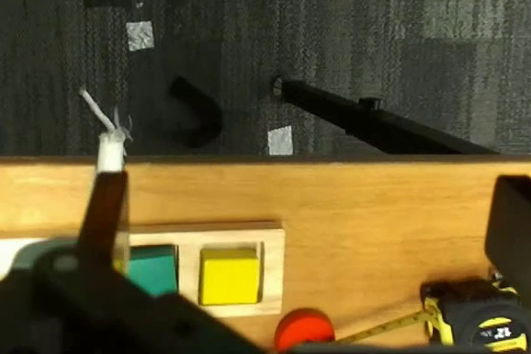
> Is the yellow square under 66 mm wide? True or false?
true
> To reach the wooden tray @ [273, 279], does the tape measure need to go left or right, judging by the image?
left
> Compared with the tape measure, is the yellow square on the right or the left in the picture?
left
